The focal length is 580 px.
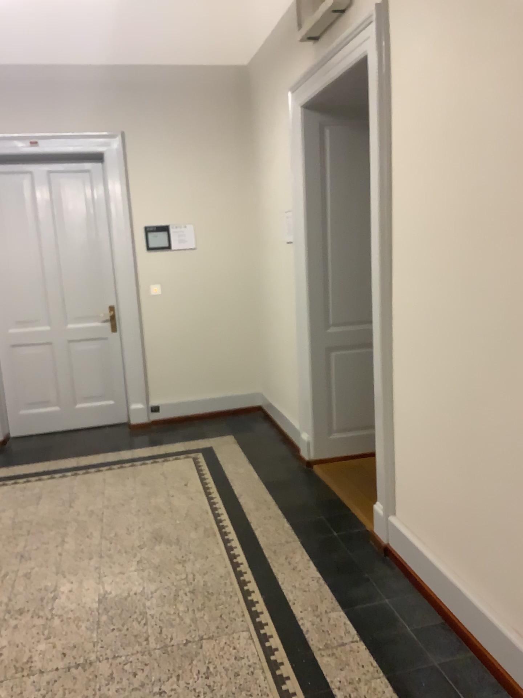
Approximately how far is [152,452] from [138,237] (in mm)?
1784

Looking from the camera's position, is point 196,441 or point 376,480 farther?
point 196,441

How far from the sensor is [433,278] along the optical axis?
2.29 meters

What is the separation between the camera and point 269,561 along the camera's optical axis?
2.81 metres

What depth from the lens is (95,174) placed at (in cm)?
493

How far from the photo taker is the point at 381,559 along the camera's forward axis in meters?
2.80

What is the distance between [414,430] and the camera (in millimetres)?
2557

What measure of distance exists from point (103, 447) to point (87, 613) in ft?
7.18

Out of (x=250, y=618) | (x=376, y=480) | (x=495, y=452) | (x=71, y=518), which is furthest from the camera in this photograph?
(x=71, y=518)

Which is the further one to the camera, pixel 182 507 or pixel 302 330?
pixel 302 330

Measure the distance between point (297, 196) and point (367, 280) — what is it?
0.72 metres

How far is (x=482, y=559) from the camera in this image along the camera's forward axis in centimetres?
210

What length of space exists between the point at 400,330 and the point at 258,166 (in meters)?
2.54

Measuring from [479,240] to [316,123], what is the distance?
197 cm

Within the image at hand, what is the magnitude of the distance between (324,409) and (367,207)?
4.44 ft

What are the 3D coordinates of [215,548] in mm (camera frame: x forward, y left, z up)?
(2980, 230, -1052)

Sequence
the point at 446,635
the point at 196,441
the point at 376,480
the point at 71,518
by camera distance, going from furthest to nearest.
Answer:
the point at 196,441
the point at 71,518
the point at 376,480
the point at 446,635

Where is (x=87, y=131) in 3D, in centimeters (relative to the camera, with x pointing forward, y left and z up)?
(480, 142, 172)

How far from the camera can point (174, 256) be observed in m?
4.98

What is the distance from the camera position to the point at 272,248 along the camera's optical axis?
4.50 meters

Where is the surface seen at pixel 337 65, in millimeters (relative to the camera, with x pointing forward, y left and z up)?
(2932, -388, 1382)

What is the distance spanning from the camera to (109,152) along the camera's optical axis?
15.8 feet
